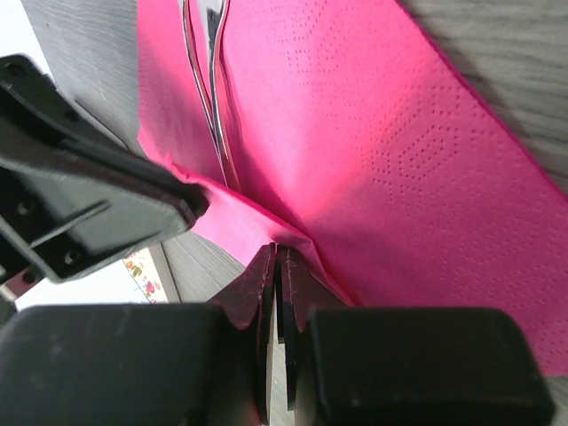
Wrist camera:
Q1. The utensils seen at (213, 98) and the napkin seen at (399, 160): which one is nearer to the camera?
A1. the napkin

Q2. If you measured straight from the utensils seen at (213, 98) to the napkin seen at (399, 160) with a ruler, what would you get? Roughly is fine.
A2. 8 cm

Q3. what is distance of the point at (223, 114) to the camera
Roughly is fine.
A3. 14 cm

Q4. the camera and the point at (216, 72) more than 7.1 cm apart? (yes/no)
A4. yes

